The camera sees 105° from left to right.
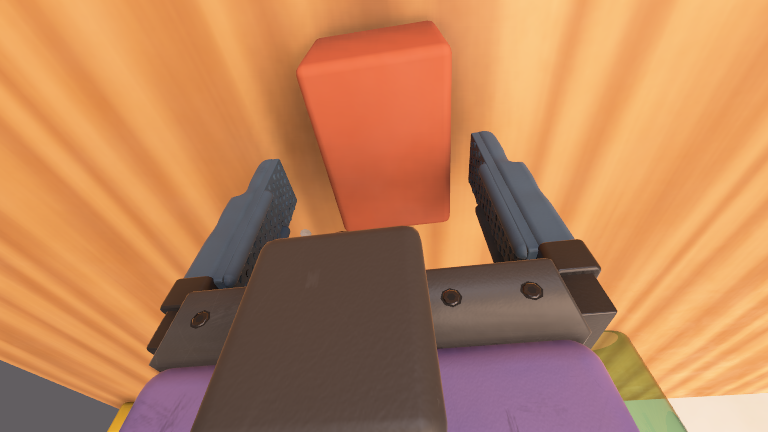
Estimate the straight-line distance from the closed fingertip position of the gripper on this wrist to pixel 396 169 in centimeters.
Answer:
1.8

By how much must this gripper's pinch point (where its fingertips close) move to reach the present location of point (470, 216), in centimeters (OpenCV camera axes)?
(7.0, 2.5, 7.4)

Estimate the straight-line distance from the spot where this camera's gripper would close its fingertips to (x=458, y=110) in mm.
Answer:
62

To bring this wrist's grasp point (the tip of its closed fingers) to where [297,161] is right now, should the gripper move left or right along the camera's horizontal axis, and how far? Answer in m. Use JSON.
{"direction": "left", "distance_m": 0.053}

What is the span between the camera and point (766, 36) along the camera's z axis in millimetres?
150

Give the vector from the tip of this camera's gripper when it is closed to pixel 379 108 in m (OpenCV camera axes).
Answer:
(0.002, -0.019, -0.035)

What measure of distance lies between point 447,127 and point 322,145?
0.055 m

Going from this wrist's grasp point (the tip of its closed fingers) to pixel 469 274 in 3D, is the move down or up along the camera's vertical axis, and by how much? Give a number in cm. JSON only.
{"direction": "down", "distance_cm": 3.9}

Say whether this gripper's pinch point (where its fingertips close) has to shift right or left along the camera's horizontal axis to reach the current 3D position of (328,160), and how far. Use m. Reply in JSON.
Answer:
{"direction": "left", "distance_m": 0.022}

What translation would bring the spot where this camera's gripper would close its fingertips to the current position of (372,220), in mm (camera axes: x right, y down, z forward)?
(-3, 27, 7)

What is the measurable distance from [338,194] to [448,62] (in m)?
0.077

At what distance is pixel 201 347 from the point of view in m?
0.068

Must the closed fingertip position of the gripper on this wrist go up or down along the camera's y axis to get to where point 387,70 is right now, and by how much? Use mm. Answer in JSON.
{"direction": "up", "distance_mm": 30}

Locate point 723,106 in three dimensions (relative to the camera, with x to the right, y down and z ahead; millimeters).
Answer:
(197, -64, 174)

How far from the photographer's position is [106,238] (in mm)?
242

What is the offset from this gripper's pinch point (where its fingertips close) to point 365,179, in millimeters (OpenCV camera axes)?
(-5, 7, -11)

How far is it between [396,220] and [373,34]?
0.294 ft

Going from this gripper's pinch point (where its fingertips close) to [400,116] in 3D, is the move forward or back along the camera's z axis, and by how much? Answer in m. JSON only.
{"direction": "back", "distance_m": 0.032}

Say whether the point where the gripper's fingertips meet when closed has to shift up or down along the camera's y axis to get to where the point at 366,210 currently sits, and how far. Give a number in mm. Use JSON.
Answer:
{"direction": "down", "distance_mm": 22}

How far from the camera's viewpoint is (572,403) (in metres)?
0.050
